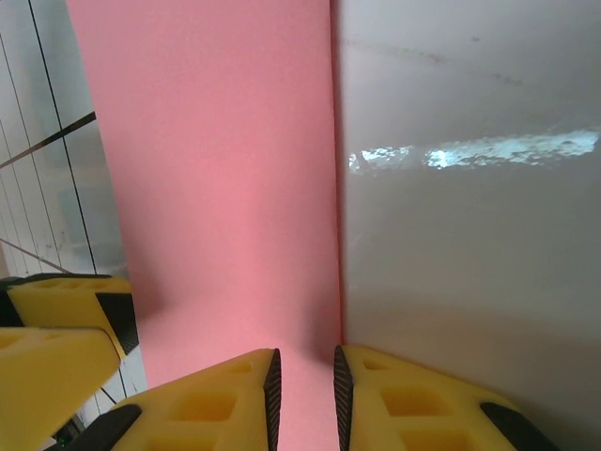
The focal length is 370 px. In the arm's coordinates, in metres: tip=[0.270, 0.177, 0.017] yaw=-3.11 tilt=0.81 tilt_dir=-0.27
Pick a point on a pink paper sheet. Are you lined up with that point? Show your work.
Pink paper sheet: at (211, 89)
Spot straight below the gripper: (321, 358)
Error right in the image ≈ -0.033 m
Error up in the image ≈ 0.069 m
Image right, in the arm's axes = (cos(yaw), sin(yaw)) = (cos(-3.11), sin(-3.11)) = (-1.000, -0.032)
Image up, in the arm's axes = (-sin(yaw), cos(yaw)) = (0.032, -1.000)
Move = error right × image right + error up × image up = -0.033 × (-1.000, -0.032) + 0.069 × (0.032, -1.000) = (0.035, -0.068) m
Goal = tip + move = (0.270, 0.177) + (0.035, -0.068) = (0.305, 0.109) m
Distance to move = √(0.035² + (-0.068)²) = 0.076 m
Lined up (within 0.02 m)? 0.076 ≥ 0.02, so no
